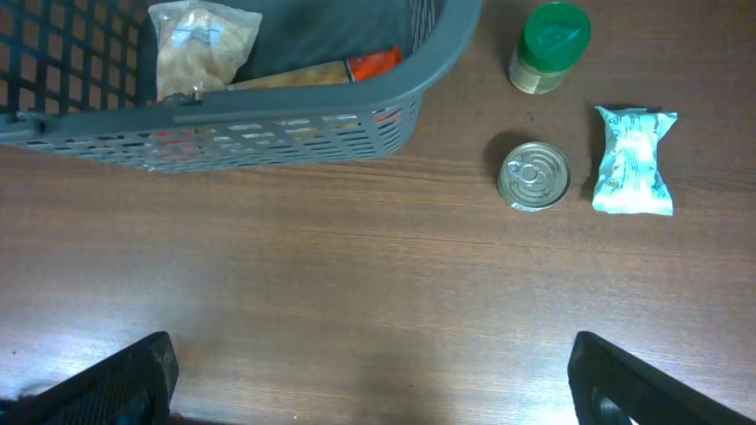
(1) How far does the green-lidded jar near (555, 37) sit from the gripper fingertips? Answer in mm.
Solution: 408 mm.
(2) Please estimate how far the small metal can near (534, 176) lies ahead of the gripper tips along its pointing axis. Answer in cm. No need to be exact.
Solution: 34 cm.
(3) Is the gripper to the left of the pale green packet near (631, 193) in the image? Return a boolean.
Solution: True
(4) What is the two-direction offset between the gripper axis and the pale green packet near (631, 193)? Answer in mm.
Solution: Right by 278 mm, down by 83 mm.
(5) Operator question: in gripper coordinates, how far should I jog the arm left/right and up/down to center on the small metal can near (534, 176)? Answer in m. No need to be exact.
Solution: Right by 0.18 m, down by 0.07 m.
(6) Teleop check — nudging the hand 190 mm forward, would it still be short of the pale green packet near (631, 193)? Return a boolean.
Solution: True
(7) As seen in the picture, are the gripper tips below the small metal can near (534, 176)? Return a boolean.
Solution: True.
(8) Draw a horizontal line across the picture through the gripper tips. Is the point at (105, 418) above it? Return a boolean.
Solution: False.
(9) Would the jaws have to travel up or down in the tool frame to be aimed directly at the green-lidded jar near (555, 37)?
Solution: Up.
